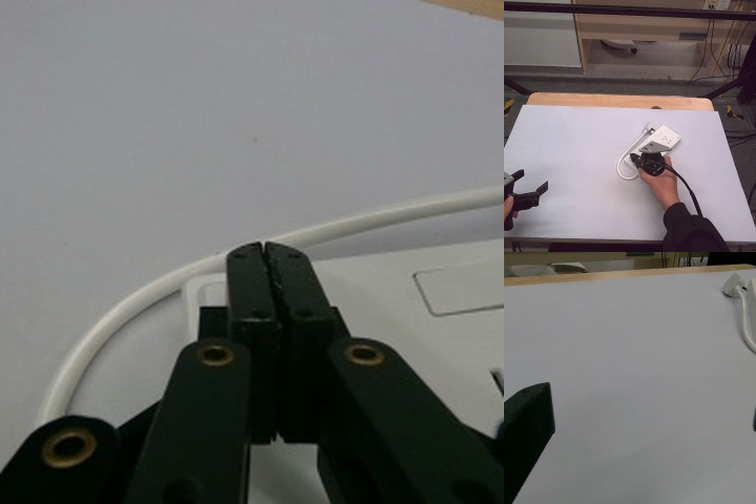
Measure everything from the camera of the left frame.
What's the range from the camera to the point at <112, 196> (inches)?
Approx. 7.2 inches
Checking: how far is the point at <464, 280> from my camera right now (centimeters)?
Approx. 12.4 centimeters
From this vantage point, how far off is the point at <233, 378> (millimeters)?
Approx. 65 millimeters
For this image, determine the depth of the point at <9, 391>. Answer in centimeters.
Approx. 12.9 centimeters
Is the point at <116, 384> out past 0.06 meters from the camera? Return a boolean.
True
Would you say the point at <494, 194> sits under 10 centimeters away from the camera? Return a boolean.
False
